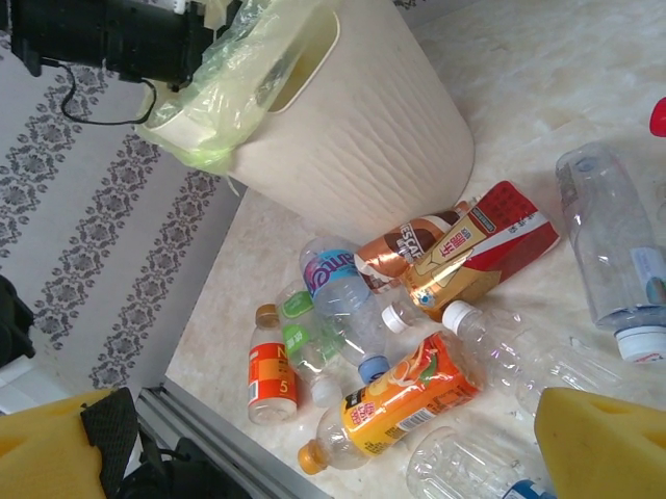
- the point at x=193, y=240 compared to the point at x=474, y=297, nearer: The point at x=474, y=297.
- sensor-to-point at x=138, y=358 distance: 0.801 meters.
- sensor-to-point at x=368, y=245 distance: 0.460 meters.
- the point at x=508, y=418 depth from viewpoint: 0.349 meters.
